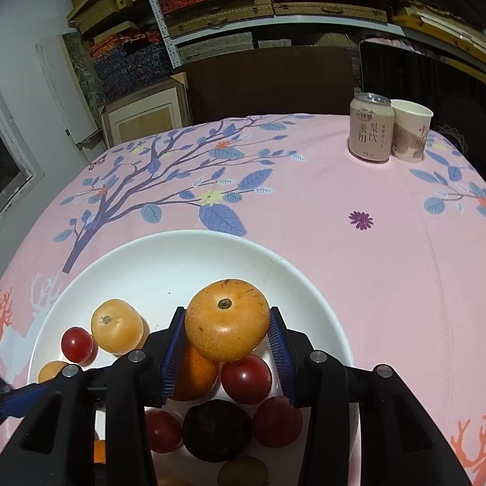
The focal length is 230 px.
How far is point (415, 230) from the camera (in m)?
0.177
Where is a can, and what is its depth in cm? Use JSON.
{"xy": [371, 112], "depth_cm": 20.6}
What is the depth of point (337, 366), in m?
0.069
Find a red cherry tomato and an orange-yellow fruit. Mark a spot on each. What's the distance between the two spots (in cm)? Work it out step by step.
Red cherry tomato: at (246, 378), depth ≈ 11.2 cm
Orange-yellow fruit: at (227, 316), depth ≈ 10.3 cm
Gap in the image plane ≈ 4.0 cm
Depth gap = 11.2 - 10.3 = 0.9 cm
Total distance = sqrt(gap in the image plane^2 + depth gap^2) = sqrt(4.0^2 + 0.9^2) = 4.1 cm
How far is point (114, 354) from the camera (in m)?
0.163
